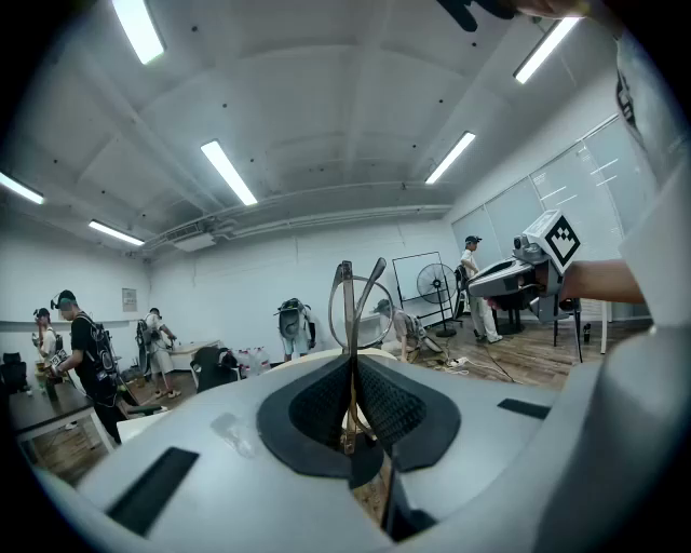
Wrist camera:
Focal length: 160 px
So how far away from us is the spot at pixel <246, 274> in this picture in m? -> The camera is separated from the spot at pixel <246, 274> by 3.03m.
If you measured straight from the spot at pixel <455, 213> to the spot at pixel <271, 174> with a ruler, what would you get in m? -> The segment joining the spot at pixel <455, 213> and the spot at pixel <271, 174> has a length of 4.05m.
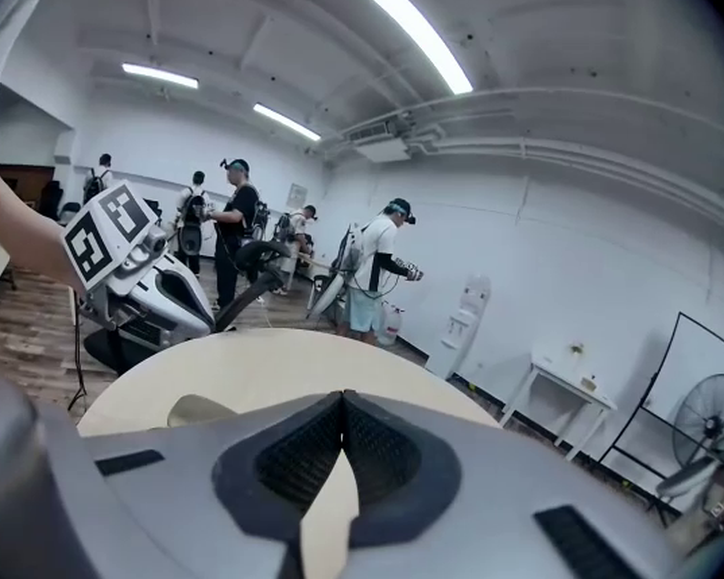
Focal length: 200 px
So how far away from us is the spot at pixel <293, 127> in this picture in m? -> The camera is separated from the spot at pixel <293, 127> by 2.52m.
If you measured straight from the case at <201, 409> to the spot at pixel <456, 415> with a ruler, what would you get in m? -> The segment joining the case at <201, 409> and the spot at pixel <456, 415> has a length of 0.64m.
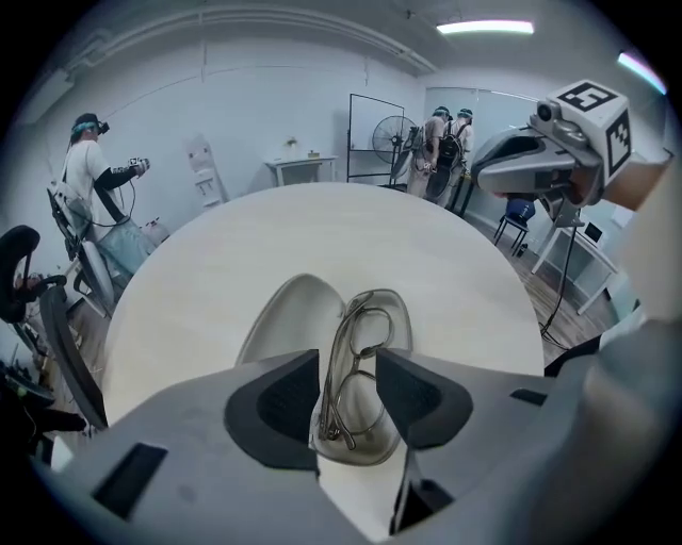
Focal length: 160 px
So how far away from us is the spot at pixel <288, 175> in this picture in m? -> The camera is separated from the spot at pixel <288, 175> by 2.16m.
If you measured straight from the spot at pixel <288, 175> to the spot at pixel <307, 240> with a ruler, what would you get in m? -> The segment joining the spot at pixel <288, 175> and the spot at pixel <307, 240> has a length of 2.43m.
